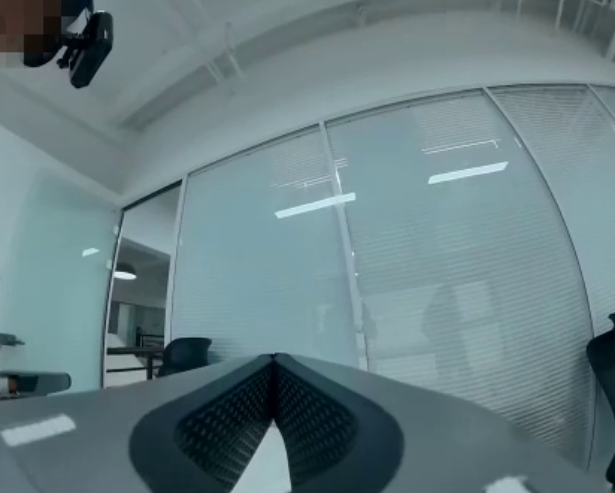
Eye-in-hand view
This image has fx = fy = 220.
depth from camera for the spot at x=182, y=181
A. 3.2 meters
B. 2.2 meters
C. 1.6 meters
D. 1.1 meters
C.
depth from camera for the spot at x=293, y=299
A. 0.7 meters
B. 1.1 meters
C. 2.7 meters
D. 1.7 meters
B.
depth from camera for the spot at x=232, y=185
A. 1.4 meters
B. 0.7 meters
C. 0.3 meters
A.
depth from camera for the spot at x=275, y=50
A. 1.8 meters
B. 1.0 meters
A.
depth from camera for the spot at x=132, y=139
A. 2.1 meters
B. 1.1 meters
A.
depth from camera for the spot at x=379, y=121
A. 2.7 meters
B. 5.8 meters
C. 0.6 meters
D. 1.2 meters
D.
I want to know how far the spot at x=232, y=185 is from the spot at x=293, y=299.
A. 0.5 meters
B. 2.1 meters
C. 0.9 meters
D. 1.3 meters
C.
